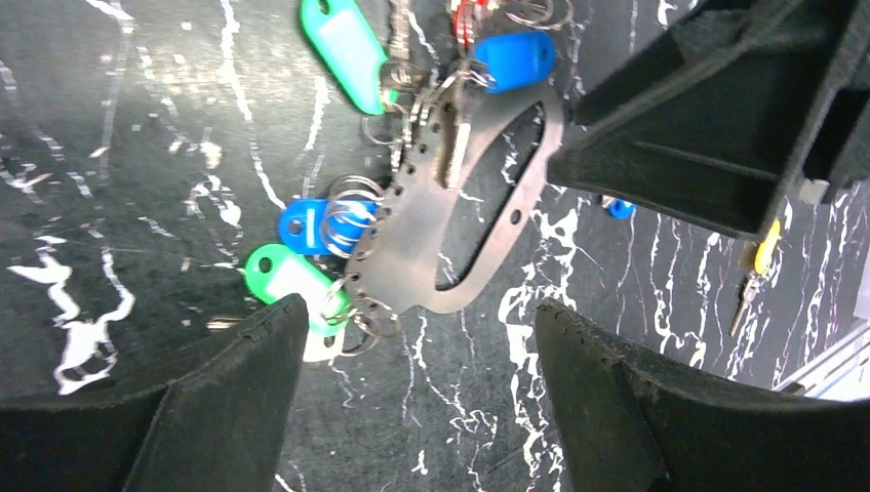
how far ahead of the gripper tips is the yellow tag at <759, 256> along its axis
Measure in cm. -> 14.8 cm
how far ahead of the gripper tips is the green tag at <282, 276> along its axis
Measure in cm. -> 1.9 cm
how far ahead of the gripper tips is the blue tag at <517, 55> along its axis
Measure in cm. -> 10.5 cm
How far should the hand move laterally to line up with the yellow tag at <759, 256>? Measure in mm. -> Right by 281 mm
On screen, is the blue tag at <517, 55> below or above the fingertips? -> Above
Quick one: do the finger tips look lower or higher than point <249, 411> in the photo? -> Higher
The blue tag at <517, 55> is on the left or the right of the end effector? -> Right
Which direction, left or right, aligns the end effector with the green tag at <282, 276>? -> Left
